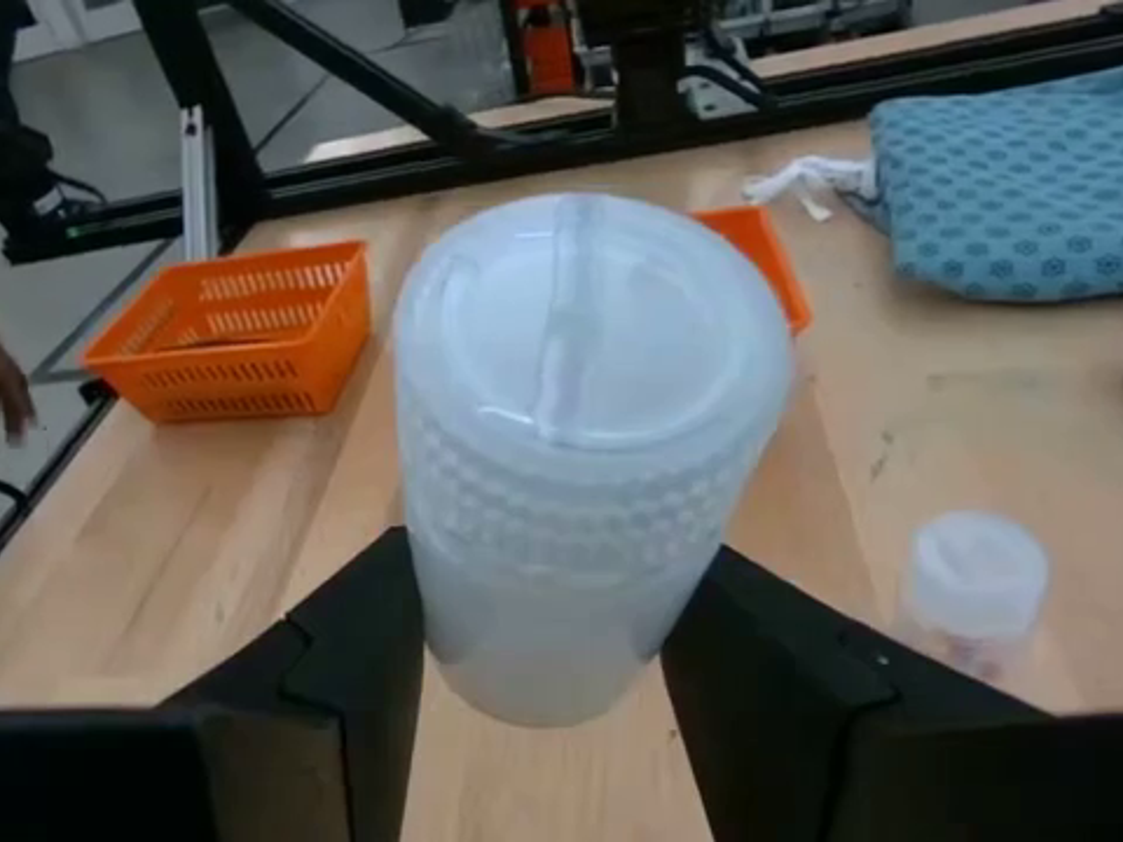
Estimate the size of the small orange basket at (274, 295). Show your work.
Physical size ~ 16.1 cm
Edge pixels: (91, 347), (368, 324)
Size in the image = sqrt((368 - 91)**2 + (347 - 324)**2) = 278 px
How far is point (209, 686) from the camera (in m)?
0.063
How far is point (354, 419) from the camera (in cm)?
41.7
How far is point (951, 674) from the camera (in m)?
0.063
